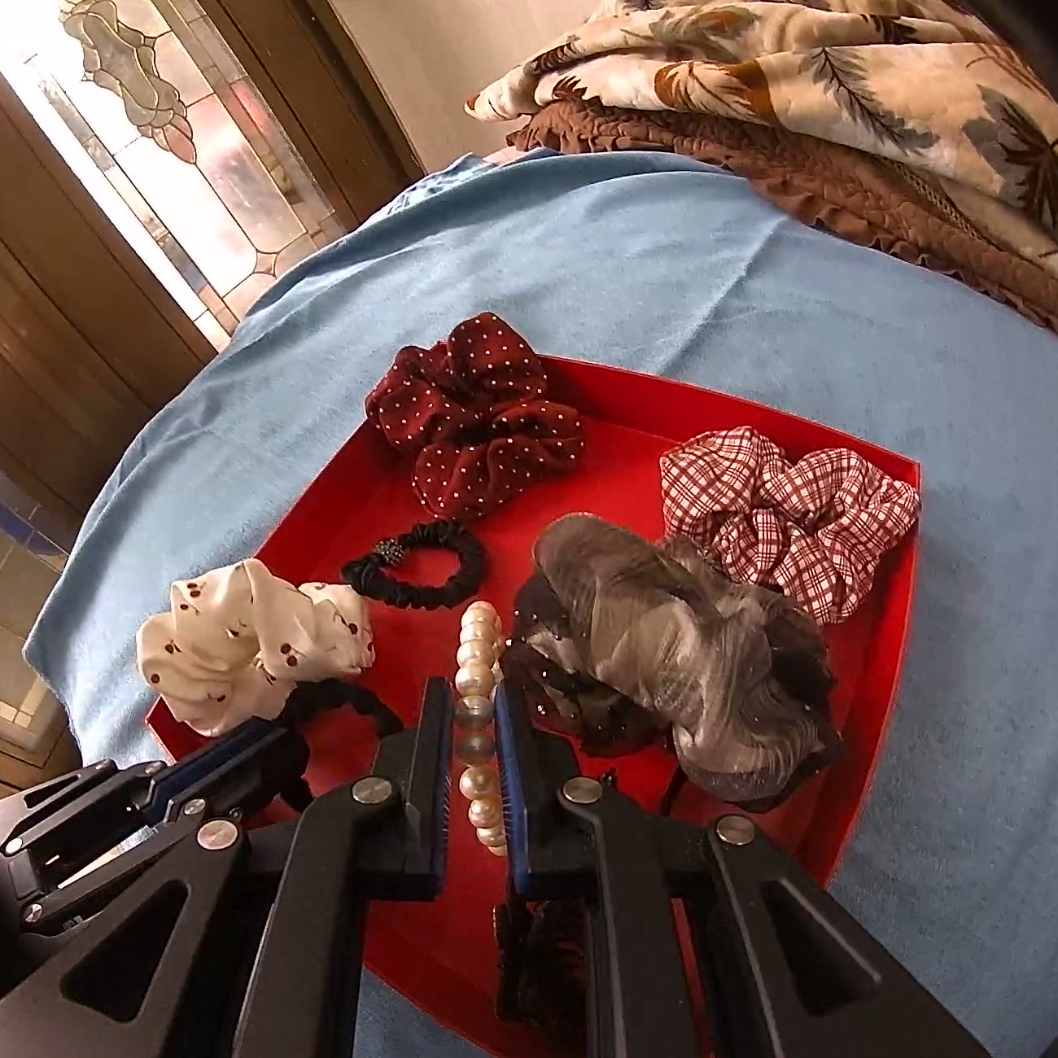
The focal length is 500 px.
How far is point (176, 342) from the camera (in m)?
0.701
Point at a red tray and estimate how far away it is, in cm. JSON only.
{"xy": [435, 953], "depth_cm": 13.1}
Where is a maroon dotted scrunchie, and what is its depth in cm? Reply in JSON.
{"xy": [467, 405], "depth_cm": 21.1}
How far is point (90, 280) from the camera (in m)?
0.533
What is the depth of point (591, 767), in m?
0.149
